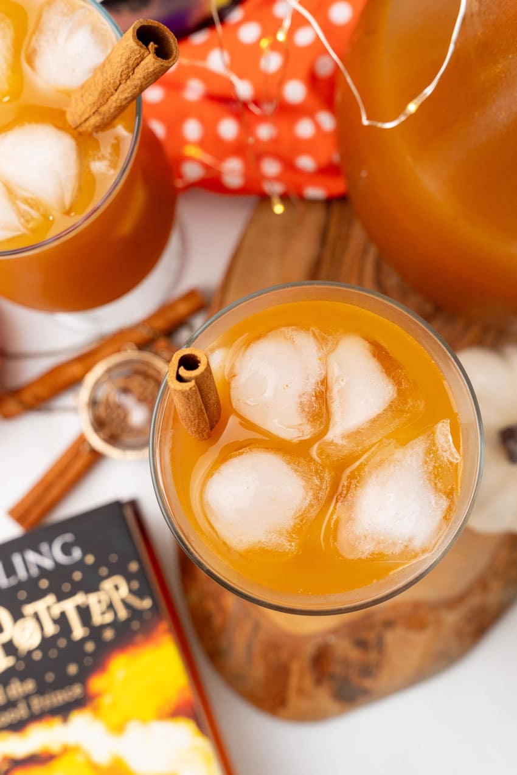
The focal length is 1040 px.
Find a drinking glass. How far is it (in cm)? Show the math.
Pixel: (399, 574)
Edge pixels: (220, 583), (423, 321)
Size in pixels = √((423 - 220)² + (583 - 321)²) = 331 px
Actual size ≈ 8.8 cm
Distance = focal length × actual size / size in pixels = 1040 × 8.8 / 331 = 27.6 cm
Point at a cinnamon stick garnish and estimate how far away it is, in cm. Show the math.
Pixel: (122, 75)
Edge pixels: (73, 126), (168, 28)
Size in pixels = √((168 - 73)² + (126 - 28)²) = 136 px
Actual size ≈ 3.1 cm
Distance = focal length × actual size / size in pixels = 1040 × 3.1 / 136 = 23.7 cm
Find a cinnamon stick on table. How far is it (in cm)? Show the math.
Pixel: (67, 468)
Edge pixels: (20, 524), (170, 344)
Size in pixels = √((170 - 20)² + (524 - 344)²) = 234 px
Actual size ≈ 7.9 cm
Distance = focal length × actual size / size in pixels = 1040 × 7.9 / 234 = 35.1 cm
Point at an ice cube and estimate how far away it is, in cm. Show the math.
Pixel: (398, 498)
Edge pixels: (343, 555), (452, 440)
Size in pixels = √((452 - 343)² + (555 - 440)²) = 158 px
Actual size ≈ 4.2 cm
Distance = focal length × actual size / size in pixels = 1040 × 4.2 / 158 = 27.6 cm
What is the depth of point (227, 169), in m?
0.345
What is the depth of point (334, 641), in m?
0.331
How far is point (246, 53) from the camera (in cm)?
33.4
